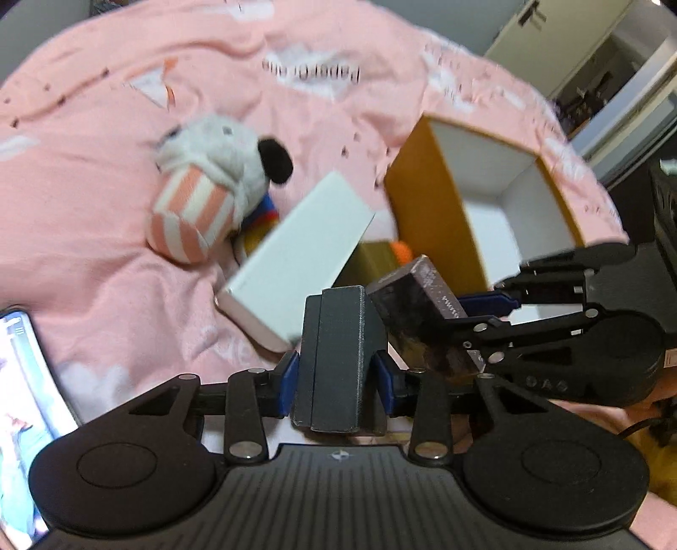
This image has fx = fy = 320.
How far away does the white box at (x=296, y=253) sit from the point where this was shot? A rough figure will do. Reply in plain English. The range from the camera to the white box at (x=296, y=253) is 232 millimetres.
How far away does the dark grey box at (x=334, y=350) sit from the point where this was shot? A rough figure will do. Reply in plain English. The distance from the camera to the dark grey box at (x=334, y=350) comes out to 143 millimetres.
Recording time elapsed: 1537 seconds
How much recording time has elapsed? 1537 seconds
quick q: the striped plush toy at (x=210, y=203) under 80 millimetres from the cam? no
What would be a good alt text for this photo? A black robot gripper holds a dark box above a pink patterned bedspread with a plush toy and other boxes, while a second gripper reaches in from the right.
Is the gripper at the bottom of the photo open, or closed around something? The gripper is closed around a dark grey box.
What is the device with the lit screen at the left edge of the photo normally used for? Calls, messages and apps
